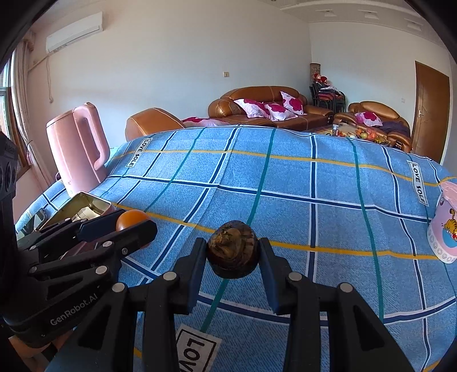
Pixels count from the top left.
In the robot's view, is the dark brown round fruit seen at (233, 253) narrower than 0.6 inches?
1) No 2) Yes
1) No
To bring the dark brown round fruit seen at (233, 253) to the tin seen at (85, 200), should the robot move it toward the left or the right side of the image?
1) right 2) left
2) left
Taking the dark brown round fruit seen at (233, 253) as the fixed target, in which direction, right or left, must the orange seen at (129, 219) travel within the frame?
1) left 2) right
2) right
Does the tin seen at (85, 200) have to move farther from or closer to the camera to get to the orange seen at (129, 219)?
1) farther 2) closer
2) closer
which direction in depth does the tin seen at (85, 200) travel to get to the dark brown round fruit seen at (233, 253): farther from the camera or closer to it?
1) closer 2) farther
1) closer
